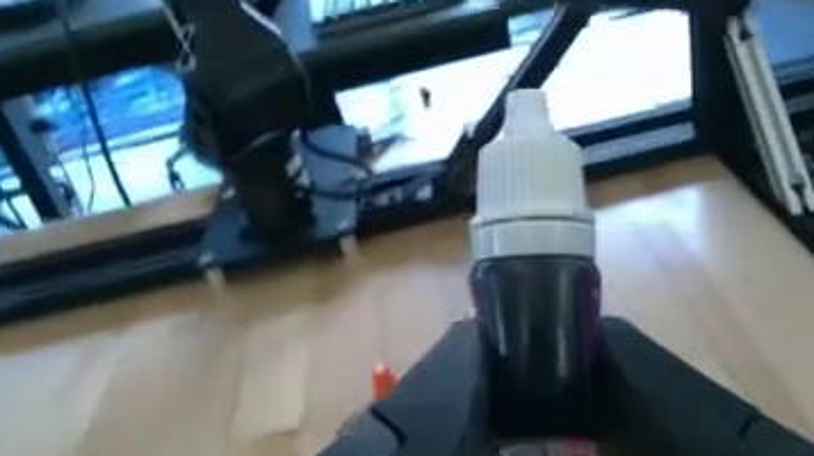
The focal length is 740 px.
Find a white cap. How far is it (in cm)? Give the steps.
Pixel: (536, 217)
Edge pixels: (476, 176), (581, 172)
Apparent span = √((581 − 476)² + (176 − 172)²) = 105 px
Actual span ≈ 1.5 cm
Distance from the camera = focal length × actual span / apparent span = 740 × 1.5 / 105 = 10.6 cm
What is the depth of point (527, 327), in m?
0.097
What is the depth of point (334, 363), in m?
0.467
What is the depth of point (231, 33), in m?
0.506
